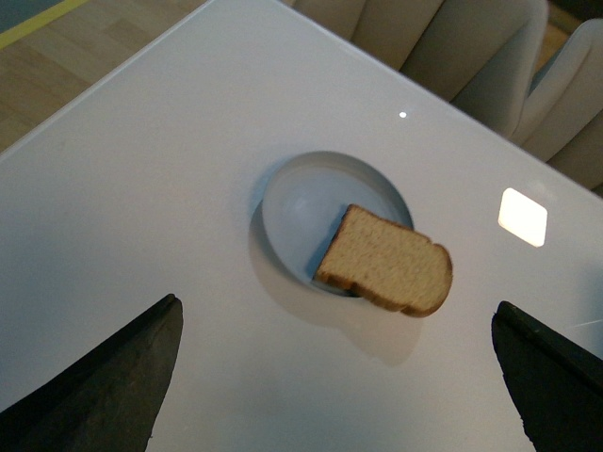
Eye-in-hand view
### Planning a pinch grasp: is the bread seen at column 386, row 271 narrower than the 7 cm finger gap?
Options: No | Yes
No

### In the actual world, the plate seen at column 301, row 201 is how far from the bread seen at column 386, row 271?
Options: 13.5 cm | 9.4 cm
13.5 cm

